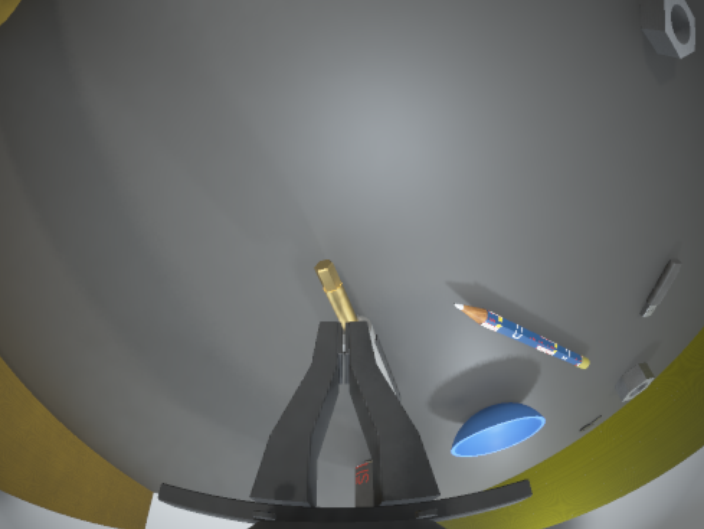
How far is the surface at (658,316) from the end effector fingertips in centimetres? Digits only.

25.6

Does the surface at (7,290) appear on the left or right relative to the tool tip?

left

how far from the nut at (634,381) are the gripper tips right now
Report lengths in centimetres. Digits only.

30.6

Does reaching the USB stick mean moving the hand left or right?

right

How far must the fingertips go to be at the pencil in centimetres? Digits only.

9.6

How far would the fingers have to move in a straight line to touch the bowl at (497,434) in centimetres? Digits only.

20.9

